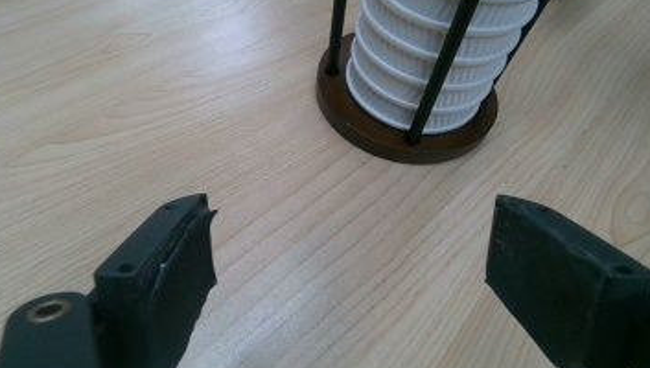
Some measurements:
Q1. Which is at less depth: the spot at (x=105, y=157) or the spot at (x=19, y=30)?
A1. The spot at (x=105, y=157).

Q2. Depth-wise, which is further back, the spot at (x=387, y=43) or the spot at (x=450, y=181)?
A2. The spot at (x=450, y=181).

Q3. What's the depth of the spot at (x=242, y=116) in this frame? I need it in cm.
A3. 22.0 centimeters.

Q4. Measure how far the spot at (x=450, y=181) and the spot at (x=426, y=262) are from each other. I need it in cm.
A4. 5.1 centimeters.

